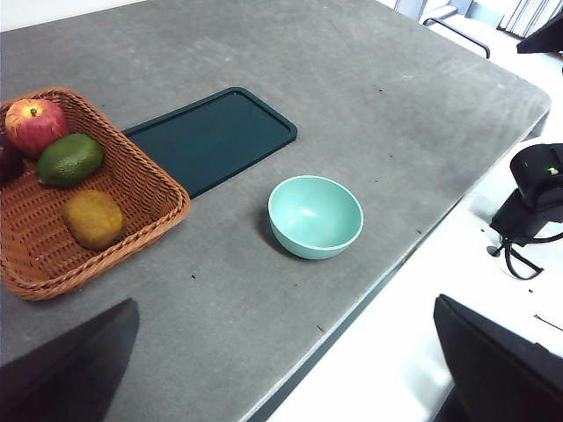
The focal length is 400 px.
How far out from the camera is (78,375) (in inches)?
3.67

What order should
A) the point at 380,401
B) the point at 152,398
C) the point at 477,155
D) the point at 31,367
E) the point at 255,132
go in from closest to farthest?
the point at 31,367, the point at 152,398, the point at 380,401, the point at 255,132, the point at 477,155

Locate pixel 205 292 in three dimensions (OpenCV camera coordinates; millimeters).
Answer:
(-95, 93, 457)

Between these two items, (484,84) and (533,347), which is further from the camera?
(484,84)

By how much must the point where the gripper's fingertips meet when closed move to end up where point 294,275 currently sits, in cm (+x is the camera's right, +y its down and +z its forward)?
(0.6, 4.9, 36.8)

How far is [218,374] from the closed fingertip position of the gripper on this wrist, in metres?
0.32

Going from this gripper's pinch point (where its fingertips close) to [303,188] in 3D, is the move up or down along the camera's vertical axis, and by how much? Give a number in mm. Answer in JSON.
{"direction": "up", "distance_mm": 61}

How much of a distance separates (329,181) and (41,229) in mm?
351

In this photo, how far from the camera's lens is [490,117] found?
2.644ft

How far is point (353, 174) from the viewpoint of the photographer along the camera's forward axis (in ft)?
2.07

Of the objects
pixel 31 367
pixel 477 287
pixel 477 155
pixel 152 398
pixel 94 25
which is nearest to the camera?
pixel 31 367

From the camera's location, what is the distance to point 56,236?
462mm

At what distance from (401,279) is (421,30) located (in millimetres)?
769

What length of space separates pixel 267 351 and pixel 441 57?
2.683ft

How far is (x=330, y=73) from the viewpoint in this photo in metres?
0.82

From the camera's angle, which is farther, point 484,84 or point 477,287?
point 484,84

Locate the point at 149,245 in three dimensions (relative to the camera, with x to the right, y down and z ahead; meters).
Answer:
(-0.168, 0.041, 0.483)

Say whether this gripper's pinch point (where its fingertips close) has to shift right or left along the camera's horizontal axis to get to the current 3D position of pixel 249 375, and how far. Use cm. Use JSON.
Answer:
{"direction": "left", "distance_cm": 4.0}

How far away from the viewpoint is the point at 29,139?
0.48 meters

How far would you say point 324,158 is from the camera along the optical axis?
2.114 feet

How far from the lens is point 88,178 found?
0.52 meters

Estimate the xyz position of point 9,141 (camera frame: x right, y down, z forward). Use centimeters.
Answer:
(-33.3, -8.3, 47.8)

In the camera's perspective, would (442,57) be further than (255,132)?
Yes

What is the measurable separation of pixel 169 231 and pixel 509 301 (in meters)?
0.44

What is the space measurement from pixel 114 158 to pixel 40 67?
0.31 metres

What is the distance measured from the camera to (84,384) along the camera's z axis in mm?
96

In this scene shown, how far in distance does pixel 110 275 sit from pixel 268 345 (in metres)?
0.19
